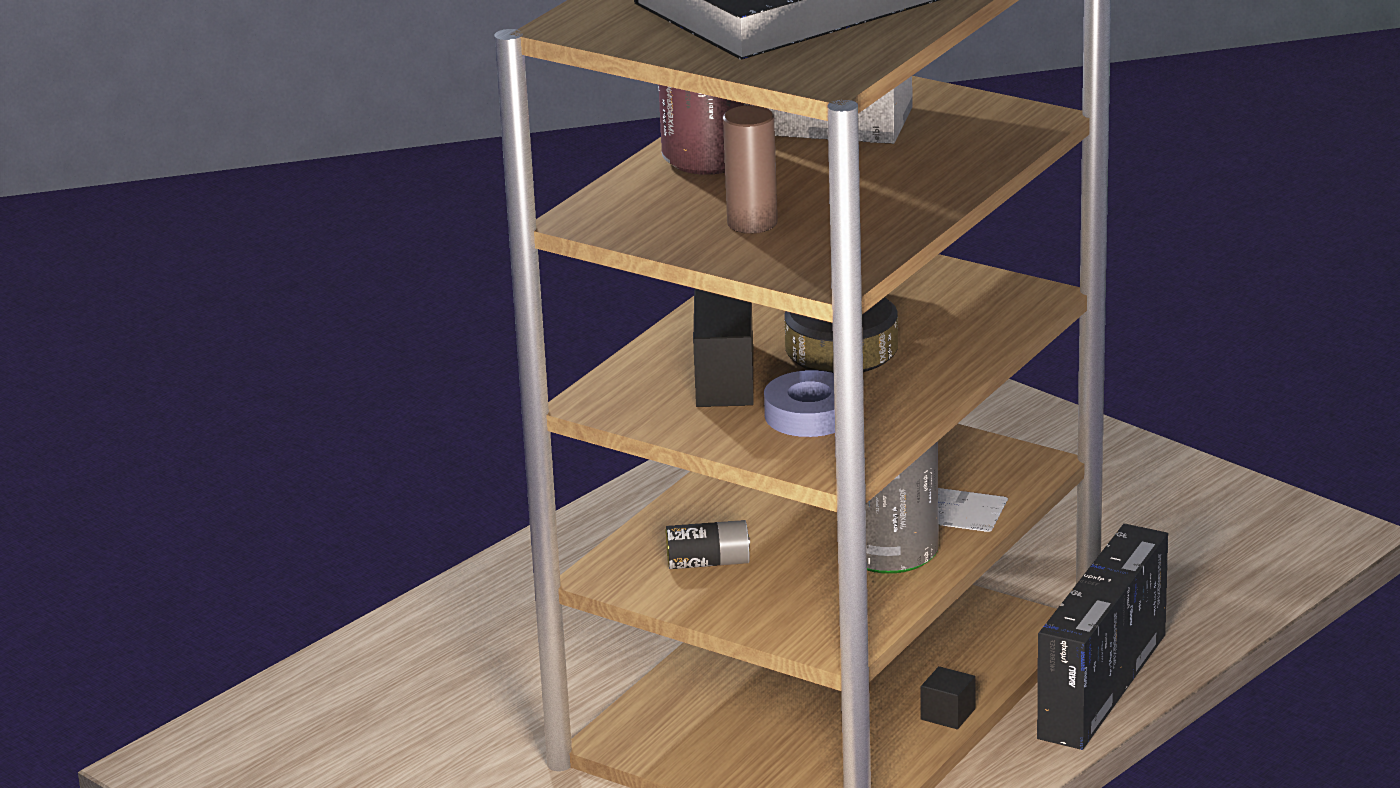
What distance is the spot at pixel (668,710) from the camera at (metres)? Reply in plain English. The depth is 2.72 m.
Along the viewing direction, how far away is the spot at pixel (686,689) (metres)? Reply in plain English. It's about 2.75 m away.
Along the viewing direction, how far away is the box near (1101,636) (metres)? Reply in plain English. Roughly 2.66 m from the viewpoint.
